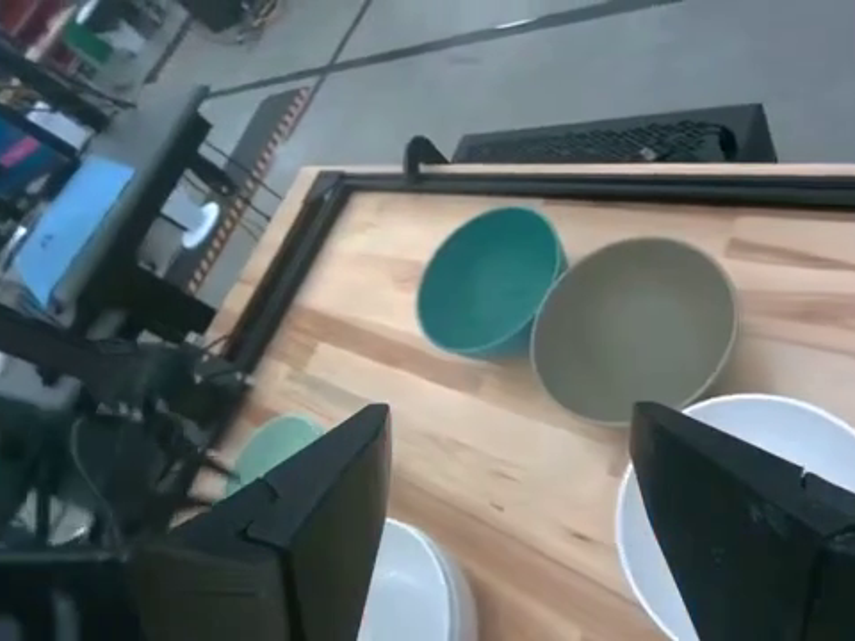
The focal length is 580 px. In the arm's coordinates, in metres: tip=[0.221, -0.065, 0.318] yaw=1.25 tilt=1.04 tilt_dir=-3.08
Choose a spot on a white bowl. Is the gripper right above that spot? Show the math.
White bowl: pixel (784, 426)
Going straight down, the gripper lands at: (773, 605)
Error right in the picture ≈ 0.037 m
Error up in the picture ≈ 0.089 m
Picture right, in the arm's axes = (cos(yaw), sin(yaw)) = (cos(1.25), sin(1.25)) = (0.315, 0.949)
Picture up, in the arm's axes = (-sin(yaw), cos(yaw)) = (-0.949, 0.315)
Move = error right * picture right + error up * picture up = 0.037 * (0.315, 0.949) + 0.089 * (-0.949, 0.315) = (-0.073, 0.063) m
New position = tip + move = (0.221, -0.065) + (-0.073, 0.063) = (0.148, -0.002) m
Distance to move = sqrt((-0.073)^2 + 0.063^2) = 0.096 m
Lined up (within 0.02 m)? 0.096 >= 0.02, so no
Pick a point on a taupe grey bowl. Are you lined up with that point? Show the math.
Taupe grey bowl: pixel (638, 323)
Going straight down, the gripper lands at: (773, 605)
Error right in the picture ≈ -0.041 m
Error up in the picture ≈ 0.202 m
Picture right, in the arm's axes = (cos(yaw), sin(yaw)) = (cos(1.25), sin(1.25)) = (0.315, 0.949)
Picture up, in the arm's axes = (-sin(yaw), cos(yaw)) = (-0.949, 0.315)
Move = error right * picture right + error up * picture up = -0.041 * (0.315, 0.949) + 0.202 * (-0.949, 0.315) = (-0.205, 0.025) m
New position = tip + move = (0.221, -0.065) + (-0.205, 0.025) = (0.016, -0.040) m
Distance to move = sqrt((-0.205)^2 + 0.025^2) = 0.207 m
Lined up (within 0.02 m)? 0.207 >= 0.02, so no
